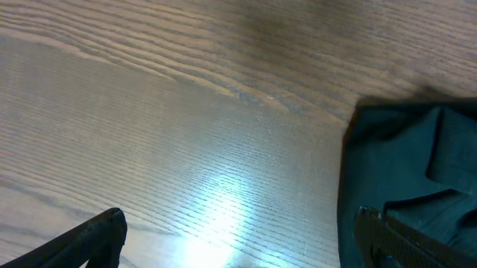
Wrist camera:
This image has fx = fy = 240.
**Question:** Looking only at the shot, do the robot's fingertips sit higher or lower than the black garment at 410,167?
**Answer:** In the shot, the robot's fingertips appear lower than the black garment at 410,167.

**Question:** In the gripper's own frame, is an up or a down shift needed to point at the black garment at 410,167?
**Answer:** It's down.

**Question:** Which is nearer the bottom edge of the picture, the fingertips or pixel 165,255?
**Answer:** Pixel 165,255 is nearer the bottom of the picture than the fingertips.

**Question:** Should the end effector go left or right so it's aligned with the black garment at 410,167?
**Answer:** Right!

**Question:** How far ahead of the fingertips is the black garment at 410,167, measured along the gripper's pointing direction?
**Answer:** Still 14.2cm.

